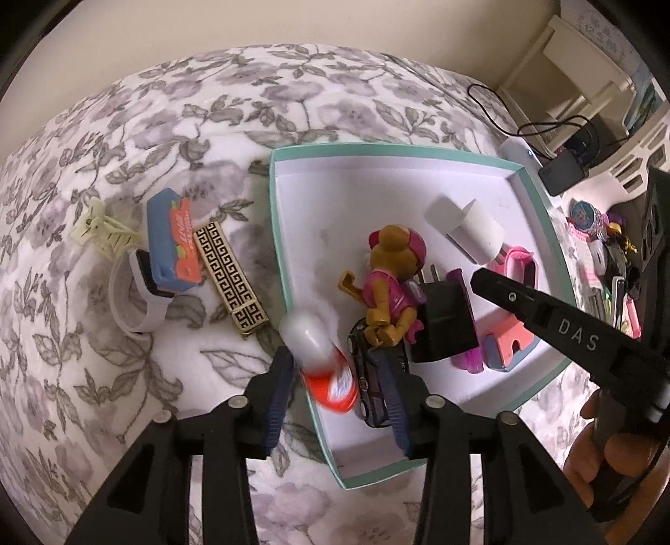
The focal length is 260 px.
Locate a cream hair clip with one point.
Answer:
[103,229]

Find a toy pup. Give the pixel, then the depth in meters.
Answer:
(390, 277), 0.144 meters

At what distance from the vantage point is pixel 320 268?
6.87 inches

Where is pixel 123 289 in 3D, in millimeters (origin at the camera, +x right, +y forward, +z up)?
(-154, 142, -1)

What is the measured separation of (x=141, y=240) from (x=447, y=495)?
227 mm

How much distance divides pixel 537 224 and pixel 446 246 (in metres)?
0.153

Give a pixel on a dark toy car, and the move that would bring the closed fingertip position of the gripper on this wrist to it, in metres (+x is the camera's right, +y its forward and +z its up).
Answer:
(371, 386), offset (0.022, 0.011, -0.022)

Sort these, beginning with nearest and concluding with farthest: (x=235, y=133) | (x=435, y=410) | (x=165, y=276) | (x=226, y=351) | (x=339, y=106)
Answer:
(x=435, y=410) < (x=165, y=276) < (x=226, y=351) < (x=235, y=133) < (x=339, y=106)

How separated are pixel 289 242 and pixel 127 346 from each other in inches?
5.66

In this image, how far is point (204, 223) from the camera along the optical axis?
0.556ft

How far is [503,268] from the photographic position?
0.621 feet

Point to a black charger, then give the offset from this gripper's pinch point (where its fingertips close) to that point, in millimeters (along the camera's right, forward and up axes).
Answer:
[444, 323], offset (70, 20, 13)

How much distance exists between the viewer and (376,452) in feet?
0.494

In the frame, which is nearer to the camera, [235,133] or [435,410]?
[435,410]

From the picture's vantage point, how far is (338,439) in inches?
5.87

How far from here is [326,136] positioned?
19.8 cm

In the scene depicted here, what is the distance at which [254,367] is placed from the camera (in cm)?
15.4

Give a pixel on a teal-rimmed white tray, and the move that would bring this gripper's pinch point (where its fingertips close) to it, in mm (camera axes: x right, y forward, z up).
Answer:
(540, 197), offset (240, 82, 140)

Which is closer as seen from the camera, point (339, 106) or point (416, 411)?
point (416, 411)

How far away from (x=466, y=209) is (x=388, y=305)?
126 millimetres

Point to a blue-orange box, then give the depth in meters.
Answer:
[172,239], 0.131 meters

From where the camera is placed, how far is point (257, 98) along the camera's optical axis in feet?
0.680

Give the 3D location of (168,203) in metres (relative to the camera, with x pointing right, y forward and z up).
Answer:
(-0.107, 0.135, 0.055)
